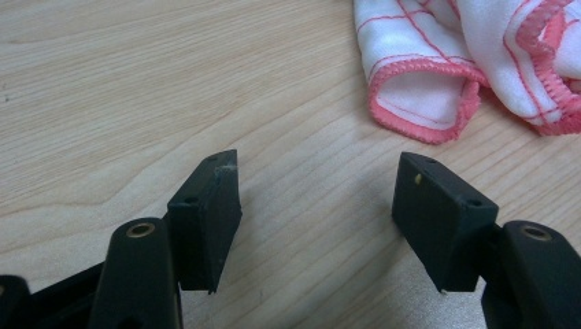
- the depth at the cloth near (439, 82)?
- 0.125 metres
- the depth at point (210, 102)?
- 0.131 metres
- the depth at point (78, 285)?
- 0.063 metres
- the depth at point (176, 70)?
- 0.140 metres
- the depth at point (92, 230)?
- 0.103 metres
